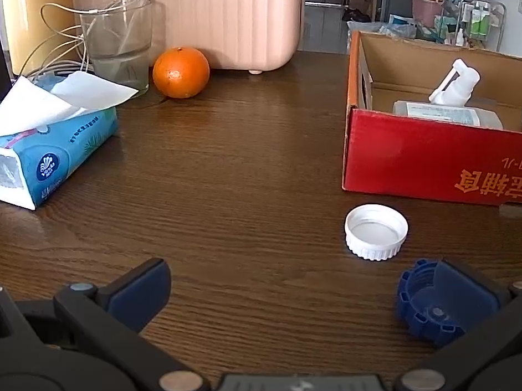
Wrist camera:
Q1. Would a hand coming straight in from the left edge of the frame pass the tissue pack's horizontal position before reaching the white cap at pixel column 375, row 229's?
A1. yes

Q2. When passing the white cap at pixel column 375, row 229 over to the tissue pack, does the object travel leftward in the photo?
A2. yes

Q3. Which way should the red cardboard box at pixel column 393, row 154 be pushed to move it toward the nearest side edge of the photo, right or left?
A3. right

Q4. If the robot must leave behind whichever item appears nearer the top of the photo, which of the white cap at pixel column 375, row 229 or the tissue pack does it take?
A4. the white cap

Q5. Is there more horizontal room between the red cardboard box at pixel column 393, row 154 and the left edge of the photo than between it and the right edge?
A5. yes

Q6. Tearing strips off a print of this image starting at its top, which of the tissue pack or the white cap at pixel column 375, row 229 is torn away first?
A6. the tissue pack

